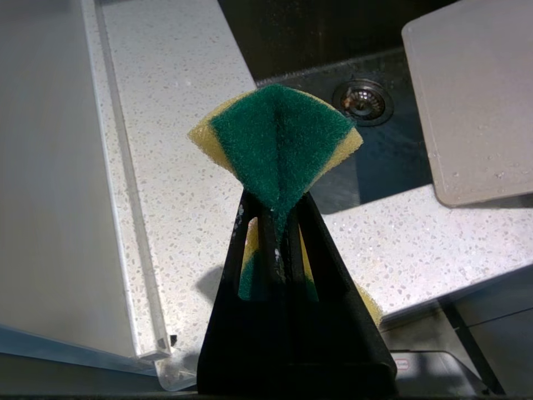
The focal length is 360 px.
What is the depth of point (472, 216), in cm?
33.2
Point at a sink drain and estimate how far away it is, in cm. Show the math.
Location: (362, 100)
Opposite edges: (342, 84), (387, 119)
Apparent size = √((387 - 342)² + (119 - 84)²) = 57 px
Real size ≈ 11.5 cm
Distance = focal length × real size / apparent size = 360 × 11.5 / 57 = 72.6 cm
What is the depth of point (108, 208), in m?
0.29
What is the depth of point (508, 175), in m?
0.31
